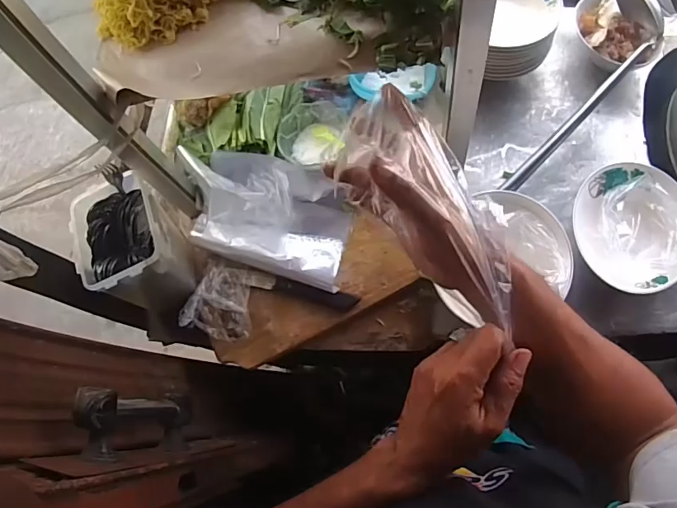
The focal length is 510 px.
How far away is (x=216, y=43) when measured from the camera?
1.463 ft

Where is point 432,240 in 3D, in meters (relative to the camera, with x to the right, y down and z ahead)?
(0.066, -0.010, 0.357)

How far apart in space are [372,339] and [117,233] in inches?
13.30

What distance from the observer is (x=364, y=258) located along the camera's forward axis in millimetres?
649

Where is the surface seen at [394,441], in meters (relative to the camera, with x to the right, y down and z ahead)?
(0.044, 0.152, 0.390)

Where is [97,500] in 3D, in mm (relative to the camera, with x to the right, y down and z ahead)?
(-166, 170, 290)

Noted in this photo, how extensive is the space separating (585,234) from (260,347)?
1.426ft

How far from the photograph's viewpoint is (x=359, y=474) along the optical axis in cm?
38.9

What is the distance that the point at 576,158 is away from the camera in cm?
67.7

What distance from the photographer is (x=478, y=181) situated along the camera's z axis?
684 millimetres

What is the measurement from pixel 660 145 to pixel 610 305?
0.28m

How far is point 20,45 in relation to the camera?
32.8cm

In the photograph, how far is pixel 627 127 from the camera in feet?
2.18

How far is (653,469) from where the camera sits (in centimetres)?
29.2

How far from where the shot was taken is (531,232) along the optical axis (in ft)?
1.96
